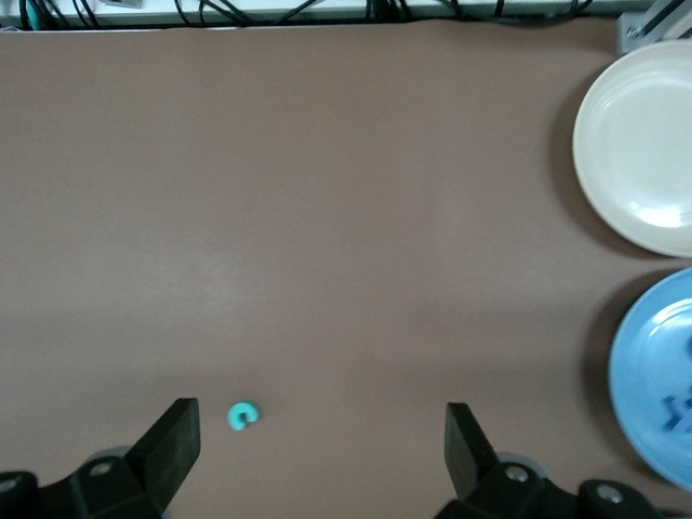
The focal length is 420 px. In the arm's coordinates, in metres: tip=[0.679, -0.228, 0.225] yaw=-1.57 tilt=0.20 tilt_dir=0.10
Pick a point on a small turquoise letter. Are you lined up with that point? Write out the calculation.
Small turquoise letter: pixel (243, 415)
Spot straight below the gripper: (344, 358)
Gap right in the picture ≈ -0.094 m
Gap up in the picture ≈ -0.051 m
Picture right, in the arm's axes = (cos(yaw), sin(yaw)) = (cos(-1.57), sin(-1.57)) = (0.001, -1.000)
Picture up, in the arm's axes = (-sin(yaw), cos(yaw)) = (1.000, 0.001)
Move = gap right × picture right + gap up × picture up = -0.094 × (0.001, -1.000) + (-0.051) × (1.000, 0.001) = (-0.051, 0.094) m
New position = tip + move = (0.679, -0.228) + (-0.051, 0.094) = (0.628, -0.134) m
Length of the move = √((-0.051)² + 0.094²) = 0.107 m
Lined up (within 0.02 m)? 0.107 ≥ 0.02, so no
